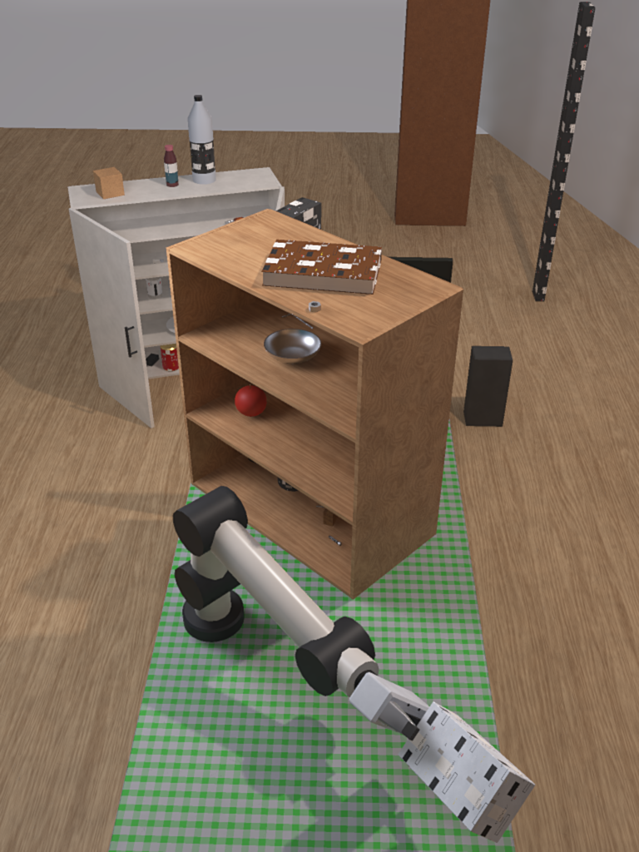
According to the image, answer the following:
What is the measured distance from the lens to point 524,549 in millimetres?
2864

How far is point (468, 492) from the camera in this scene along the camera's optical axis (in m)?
3.09

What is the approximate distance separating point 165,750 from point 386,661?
1.412 ft

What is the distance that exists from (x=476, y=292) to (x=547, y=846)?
8.983ft

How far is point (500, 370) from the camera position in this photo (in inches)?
127.73

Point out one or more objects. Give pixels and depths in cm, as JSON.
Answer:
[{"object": "box", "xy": [466, 773], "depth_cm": 122.3}, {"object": "bowl", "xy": [292, 345], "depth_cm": 179.8}]

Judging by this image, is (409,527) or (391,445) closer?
(391,445)

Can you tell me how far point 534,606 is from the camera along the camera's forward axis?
105.02 inches

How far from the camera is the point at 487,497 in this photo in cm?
306.9

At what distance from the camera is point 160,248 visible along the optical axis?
11.657 ft

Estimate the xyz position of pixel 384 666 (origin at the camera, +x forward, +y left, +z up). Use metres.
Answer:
(1.654, -0.121, -0.447)

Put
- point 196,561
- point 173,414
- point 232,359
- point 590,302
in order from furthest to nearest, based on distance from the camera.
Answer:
point 590,302, point 173,414, point 232,359, point 196,561

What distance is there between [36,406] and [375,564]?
6.970 feet

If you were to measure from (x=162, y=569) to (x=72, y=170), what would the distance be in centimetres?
357.5

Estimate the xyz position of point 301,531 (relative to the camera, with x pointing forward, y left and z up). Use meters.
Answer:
(1.936, 0.039, -0.229)

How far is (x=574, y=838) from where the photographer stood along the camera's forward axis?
6.858 feet

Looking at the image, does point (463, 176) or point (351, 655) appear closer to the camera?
point (351, 655)

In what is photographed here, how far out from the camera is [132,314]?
3.10 meters
